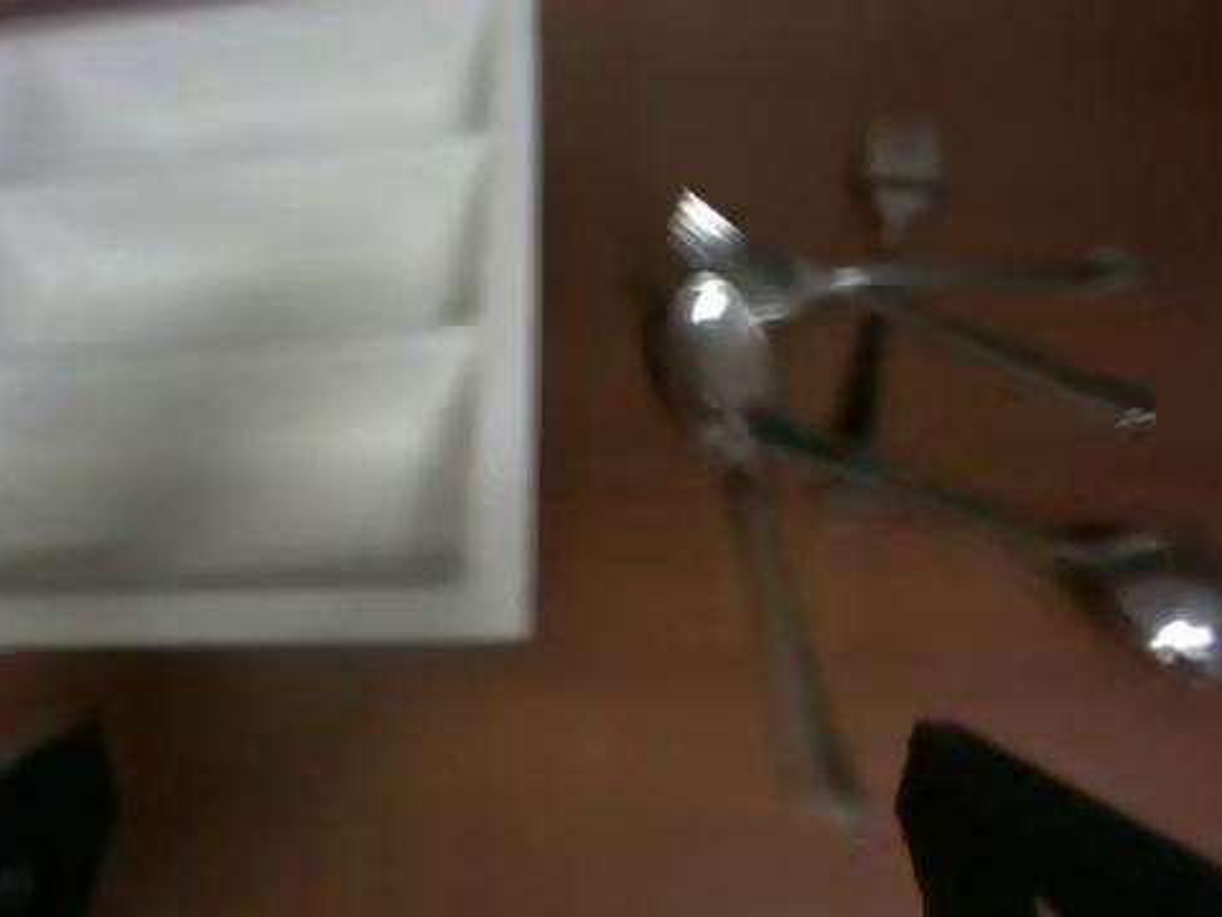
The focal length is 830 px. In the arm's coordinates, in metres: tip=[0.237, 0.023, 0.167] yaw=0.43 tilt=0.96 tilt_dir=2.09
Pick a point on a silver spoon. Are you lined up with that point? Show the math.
Silver spoon: pixel (1185, 612)
Where the gripper would land if lowered vertically: (568, 868)
Offset right in the image: about 0.197 m
Offset up in the image: about 0.072 m
Image right, in the arm's axes = (cos(yaw), sin(yaw)) = (cos(0.43), sin(0.43)) = (0.909, 0.417)
Image up, in the arm's axes = (-sin(yaw), cos(yaw)) = (-0.417, 0.909)
Move = offset right * image right + offset up * image up = 0.197 * (0.909, 0.417) + 0.072 * (-0.417, 0.909) = (0.149, 0.148) m
Goal = tip + move = (0.237, 0.023) + (0.149, 0.148) = (0.386, 0.171) m
Length of the move = sqrt(0.149^2 + 0.148^2) = 0.210 m
Lined up (within 0.02 m)? 0.210 >= 0.02, so no
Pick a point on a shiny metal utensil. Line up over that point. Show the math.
Shiny metal utensil: pixel (703, 342)
Where the gripper would land if lowered vertically: (568, 868)
Offset right in the image: about 0.059 m
Offset up in the image: about 0.184 m
Image right, in the arm's axes = (cos(yaw), sin(yaw)) = (cos(0.43), sin(0.43)) = (0.909, 0.417)
Image up, in the arm's axes = (-sin(yaw), cos(yaw)) = (-0.417, 0.909)
Move = offset right * image right + offset up * image up = 0.059 * (0.909, 0.417) + 0.184 * (-0.417, 0.909) = (-0.023, 0.192) m
Goal = tip + move = (0.237, 0.023) + (-0.023, 0.192) = (0.214, 0.215) m
Length of the move = sqrt((-0.023)^2 + 0.192^2) = 0.193 m
Lined up before the move (within 0.02 m)? 0.193 >= 0.02, so no
